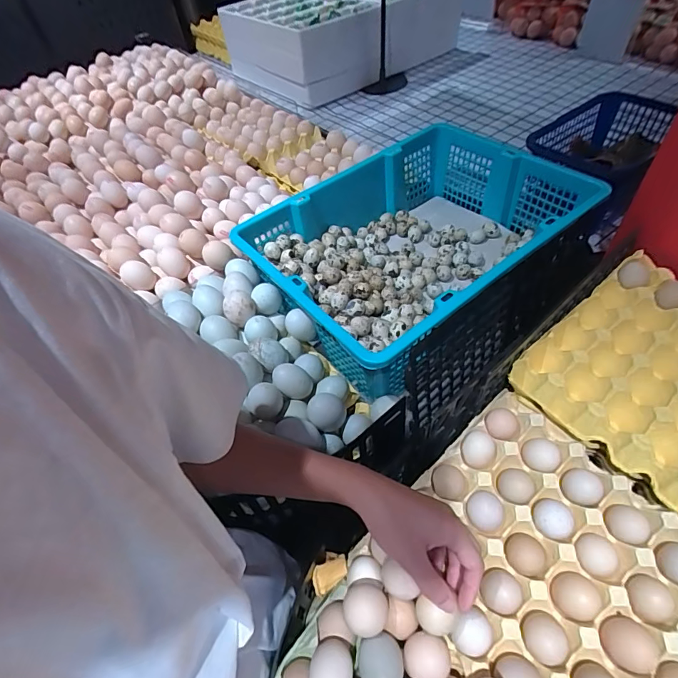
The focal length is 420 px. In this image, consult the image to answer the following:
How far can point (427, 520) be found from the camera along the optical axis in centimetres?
34.0

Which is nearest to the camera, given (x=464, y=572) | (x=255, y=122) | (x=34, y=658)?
(x=34, y=658)

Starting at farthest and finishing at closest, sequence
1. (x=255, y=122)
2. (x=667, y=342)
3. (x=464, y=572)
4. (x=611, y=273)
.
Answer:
(x=255, y=122) → (x=611, y=273) → (x=667, y=342) → (x=464, y=572)

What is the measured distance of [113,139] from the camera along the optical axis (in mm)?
903

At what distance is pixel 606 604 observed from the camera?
0.382m

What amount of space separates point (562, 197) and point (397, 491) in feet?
1.875

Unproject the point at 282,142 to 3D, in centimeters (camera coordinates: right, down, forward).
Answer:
(-13.5, -47.3, 100.8)

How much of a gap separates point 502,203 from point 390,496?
62.7cm

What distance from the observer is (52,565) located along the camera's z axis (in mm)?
169

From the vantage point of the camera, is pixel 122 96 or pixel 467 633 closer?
pixel 467 633

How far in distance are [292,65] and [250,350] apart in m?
0.885

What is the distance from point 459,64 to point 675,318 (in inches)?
44.56

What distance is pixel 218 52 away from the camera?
142.6 centimetres

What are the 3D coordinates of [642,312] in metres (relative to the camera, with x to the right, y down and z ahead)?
(0.393, -0.035, 0.541)

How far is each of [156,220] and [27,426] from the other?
63.0cm

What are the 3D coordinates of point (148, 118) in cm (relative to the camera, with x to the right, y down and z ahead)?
(-47.0, -54.5, 103.3)

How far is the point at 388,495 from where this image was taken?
348 millimetres

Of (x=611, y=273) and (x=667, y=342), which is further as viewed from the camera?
(x=611, y=273)

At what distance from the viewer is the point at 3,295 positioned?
177 mm

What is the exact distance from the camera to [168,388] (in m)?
0.260

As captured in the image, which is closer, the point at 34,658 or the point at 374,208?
the point at 34,658

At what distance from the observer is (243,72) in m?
1.209

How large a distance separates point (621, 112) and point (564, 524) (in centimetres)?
78.0
